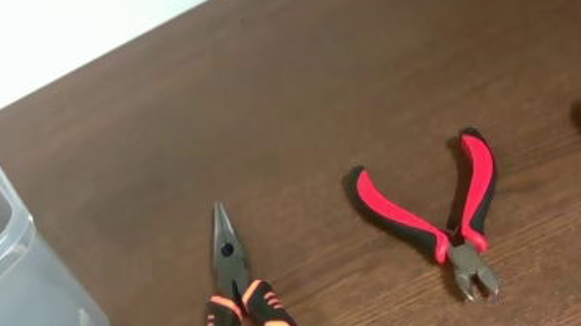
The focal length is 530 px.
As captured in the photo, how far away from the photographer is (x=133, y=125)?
455 mm

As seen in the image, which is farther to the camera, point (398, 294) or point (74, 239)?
point (74, 239)

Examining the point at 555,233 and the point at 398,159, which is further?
the point at 398,159

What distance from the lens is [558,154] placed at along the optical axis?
0.965 ft

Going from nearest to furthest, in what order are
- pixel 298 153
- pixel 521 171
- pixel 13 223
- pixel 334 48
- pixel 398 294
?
pixel 13 223 < pixel 398 294 < pixel 521 171 < pixel 298 153 < pixel 334 48

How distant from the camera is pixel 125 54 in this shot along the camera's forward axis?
1.853 feet

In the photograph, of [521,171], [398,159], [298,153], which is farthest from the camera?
[298,153]

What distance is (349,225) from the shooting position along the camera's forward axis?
30.1 centimetres

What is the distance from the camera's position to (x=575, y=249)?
0.821ft

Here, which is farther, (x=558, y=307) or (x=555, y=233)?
(x=555, y=233)

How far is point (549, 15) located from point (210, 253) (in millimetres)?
282

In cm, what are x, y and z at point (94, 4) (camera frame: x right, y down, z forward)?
(-20.9, -16.8, 56.2)

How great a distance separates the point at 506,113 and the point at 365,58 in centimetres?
12.5

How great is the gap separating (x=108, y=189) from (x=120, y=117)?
97mm

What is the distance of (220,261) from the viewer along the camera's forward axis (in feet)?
0.968

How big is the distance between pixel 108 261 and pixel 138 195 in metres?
0.058

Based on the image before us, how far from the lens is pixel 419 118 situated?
34.9cm

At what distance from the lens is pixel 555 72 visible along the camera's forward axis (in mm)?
341

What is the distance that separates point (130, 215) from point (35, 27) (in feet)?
0.985

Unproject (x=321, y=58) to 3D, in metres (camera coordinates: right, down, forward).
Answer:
(0.024, -0.083, 0.436)

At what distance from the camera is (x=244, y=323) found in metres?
0.273

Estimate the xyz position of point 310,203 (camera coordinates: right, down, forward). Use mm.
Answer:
(11, 25, 323)

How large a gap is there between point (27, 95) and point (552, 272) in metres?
0.542
